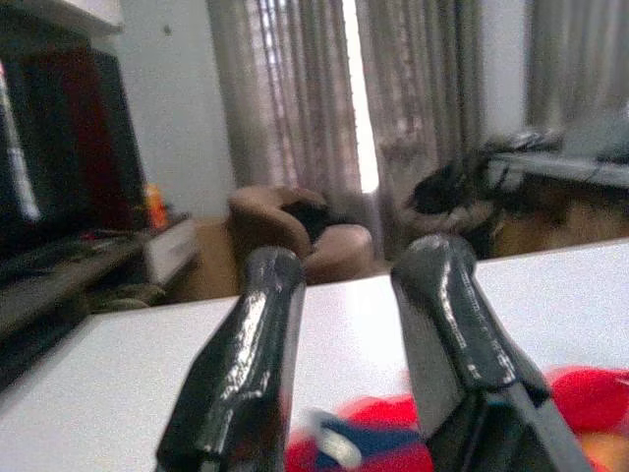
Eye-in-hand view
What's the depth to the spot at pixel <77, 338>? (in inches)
~24.5 in

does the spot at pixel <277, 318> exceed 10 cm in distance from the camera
no

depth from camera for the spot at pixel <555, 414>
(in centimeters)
~6.5 cm

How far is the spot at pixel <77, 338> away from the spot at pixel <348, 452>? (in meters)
~0.569 m

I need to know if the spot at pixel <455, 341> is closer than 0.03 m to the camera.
no

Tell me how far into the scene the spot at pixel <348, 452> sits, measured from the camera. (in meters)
~0.208 m

